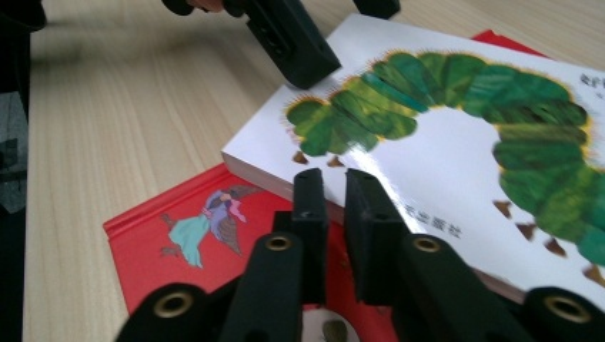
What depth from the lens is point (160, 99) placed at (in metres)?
0.194

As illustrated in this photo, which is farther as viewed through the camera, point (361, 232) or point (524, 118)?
point (524, 118)

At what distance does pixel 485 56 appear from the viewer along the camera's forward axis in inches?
6.26

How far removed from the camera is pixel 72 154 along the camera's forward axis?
6.71 inches

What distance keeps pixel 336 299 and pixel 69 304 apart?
0.104m

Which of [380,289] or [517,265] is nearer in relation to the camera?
[380,289]

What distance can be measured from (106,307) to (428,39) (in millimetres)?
198

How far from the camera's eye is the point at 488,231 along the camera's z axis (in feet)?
0.338

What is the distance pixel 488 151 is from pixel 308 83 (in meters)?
0.080

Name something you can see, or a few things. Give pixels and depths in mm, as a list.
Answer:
- white book [457,150]: 124 mm
- red book [177,228]: 127 mm

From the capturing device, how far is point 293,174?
0.112 meters

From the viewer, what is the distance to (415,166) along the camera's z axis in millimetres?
121

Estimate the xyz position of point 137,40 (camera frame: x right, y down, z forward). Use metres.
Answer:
(-0.128, -0.102, 0.240)

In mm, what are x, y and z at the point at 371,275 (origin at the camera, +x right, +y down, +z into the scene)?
(16, 24, 71)

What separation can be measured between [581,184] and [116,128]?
223mm

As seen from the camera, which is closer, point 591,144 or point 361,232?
point 361,232

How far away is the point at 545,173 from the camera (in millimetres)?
116

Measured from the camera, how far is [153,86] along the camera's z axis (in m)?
0.203
